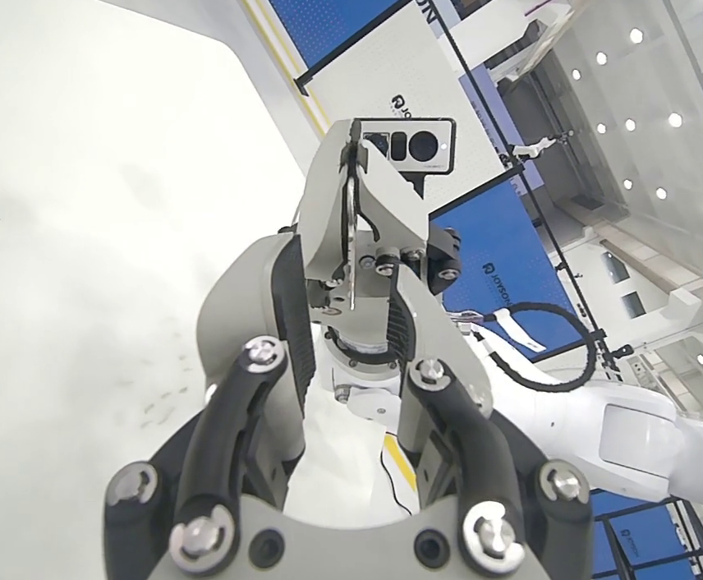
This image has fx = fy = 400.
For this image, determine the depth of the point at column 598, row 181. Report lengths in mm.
6991 mm
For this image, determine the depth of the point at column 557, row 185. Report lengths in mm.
7245 mm
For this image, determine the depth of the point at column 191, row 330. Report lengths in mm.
315 mm
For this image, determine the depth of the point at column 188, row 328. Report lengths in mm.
313 mm
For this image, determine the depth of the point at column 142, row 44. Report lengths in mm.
400 mm
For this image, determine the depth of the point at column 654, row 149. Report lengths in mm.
5660 mm
